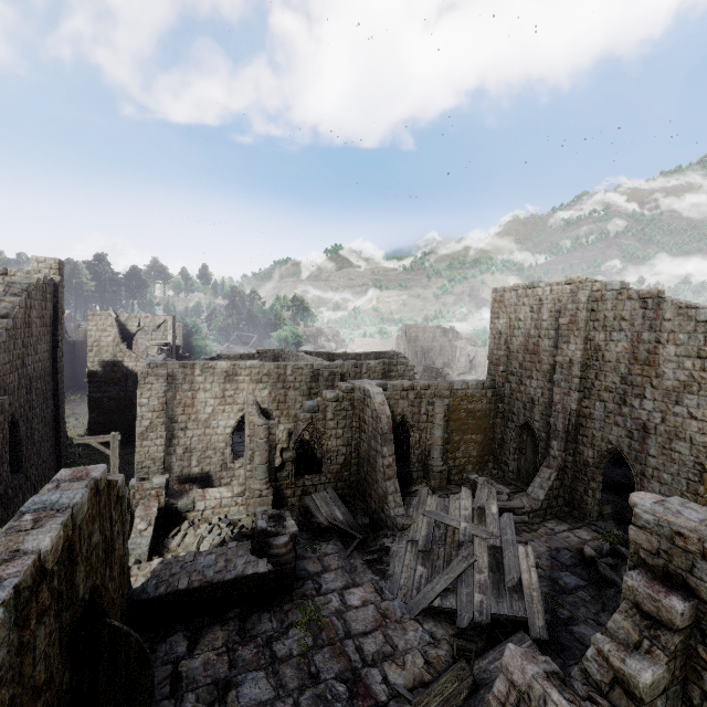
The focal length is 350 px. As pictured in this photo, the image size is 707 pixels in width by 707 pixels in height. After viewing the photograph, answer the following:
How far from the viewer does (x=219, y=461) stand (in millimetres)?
19797

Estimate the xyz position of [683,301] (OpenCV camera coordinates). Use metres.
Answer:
(13.27, -2.11, 14.23)

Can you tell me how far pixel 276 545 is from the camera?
11859 millimetres

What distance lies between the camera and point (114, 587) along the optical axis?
828 cm

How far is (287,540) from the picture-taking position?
12.1 m

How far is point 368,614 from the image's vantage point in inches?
438

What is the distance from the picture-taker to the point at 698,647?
547cm

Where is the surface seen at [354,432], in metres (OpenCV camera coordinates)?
(0.03, 4.15, 18.58)

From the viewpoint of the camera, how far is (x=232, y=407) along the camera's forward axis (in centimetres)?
1989

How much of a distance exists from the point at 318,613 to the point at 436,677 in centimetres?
377

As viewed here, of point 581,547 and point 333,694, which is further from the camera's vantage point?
point 581,547

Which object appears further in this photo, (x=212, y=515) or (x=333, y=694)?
(x=212, y=515)

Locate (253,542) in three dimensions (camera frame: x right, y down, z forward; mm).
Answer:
(-4101, 7771, 14500)

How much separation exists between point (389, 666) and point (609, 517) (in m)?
14.6

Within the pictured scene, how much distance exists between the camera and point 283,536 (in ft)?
40.1

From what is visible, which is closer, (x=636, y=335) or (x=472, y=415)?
(x=636, y=335)

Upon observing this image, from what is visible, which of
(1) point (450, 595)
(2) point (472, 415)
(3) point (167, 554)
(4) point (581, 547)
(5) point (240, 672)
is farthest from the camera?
(2) point (472, 415)

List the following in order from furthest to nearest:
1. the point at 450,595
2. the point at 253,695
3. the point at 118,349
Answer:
the point at 118,349 → the point at 450,595 → the point at 253,695

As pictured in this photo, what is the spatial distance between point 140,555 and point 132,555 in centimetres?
30

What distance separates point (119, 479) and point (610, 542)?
18.9m

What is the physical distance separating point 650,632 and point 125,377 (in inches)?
1327

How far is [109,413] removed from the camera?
29156 mm

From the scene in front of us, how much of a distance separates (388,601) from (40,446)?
791 inches
